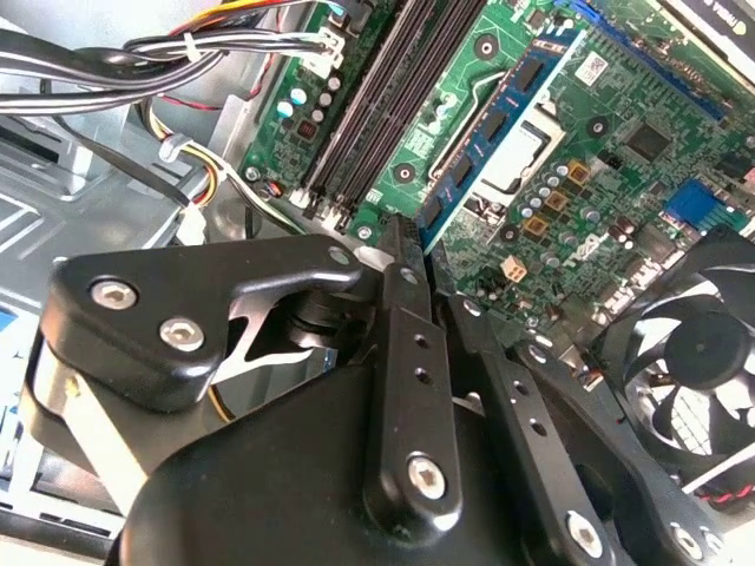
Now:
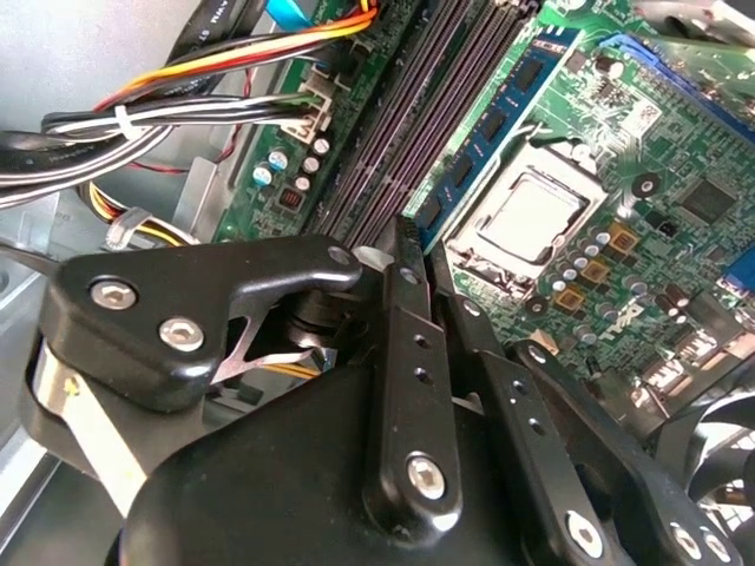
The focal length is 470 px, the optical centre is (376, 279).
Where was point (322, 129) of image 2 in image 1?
[336, 67]
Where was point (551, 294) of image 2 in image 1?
[521, 221]
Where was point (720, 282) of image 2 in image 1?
[661, 214]
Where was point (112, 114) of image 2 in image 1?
[181, 39]
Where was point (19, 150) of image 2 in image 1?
[111, 63]
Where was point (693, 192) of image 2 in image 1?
[635, 133]
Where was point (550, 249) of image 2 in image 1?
[519, 180]
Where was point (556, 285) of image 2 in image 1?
[524, 212]
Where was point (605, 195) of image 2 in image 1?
[563, 133]
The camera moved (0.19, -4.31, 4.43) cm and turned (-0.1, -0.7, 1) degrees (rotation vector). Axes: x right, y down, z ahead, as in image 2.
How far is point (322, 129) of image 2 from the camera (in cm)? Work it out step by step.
Same point in image 1: (336, 67)
Lens distortion: small
Without the rotation = (336, 67) rotated by (0.1, 0.7, -1) degrees = (338, 67)
Parallax in y = 67 - 129 = -62 px
Pixels from centre = 67 - 279 = -212 px
Depth = (focal length · move down - pixels from centre · move ahead) / parallax = (470 · (-4.31) - (-212) · 4.43) / (-62) = (-2025.7 - (-939.16)) / (-62) = -1086.54 / (-62) = 17.5 cm
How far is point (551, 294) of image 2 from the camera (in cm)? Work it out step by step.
Same point in image 1: (521, 221)
Lens distortion: small
Without the rotation = (521, 221) rotated by (0.1, 0.7, -1) degrees = (526, 217)
Parallax in y = 217 - 294 = -77 px
Pixels from centre = 217 - 279 = -62 px
Depth = (focal length · move down - pixels from centre · move ahead) / parallax = (470 · (-4.31) - (-62) · 4.43) / (-77) = (-2025.7 - (-274.66)) / (-77) = -1751.04 / (-77) = 22.7 cm
